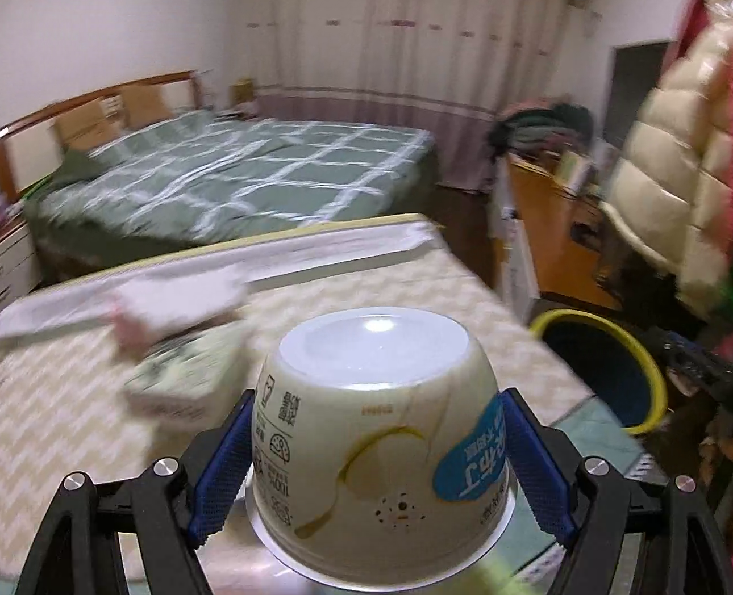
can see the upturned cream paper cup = yes
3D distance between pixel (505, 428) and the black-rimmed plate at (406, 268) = black-rimmed plate not visible
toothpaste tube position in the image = not found
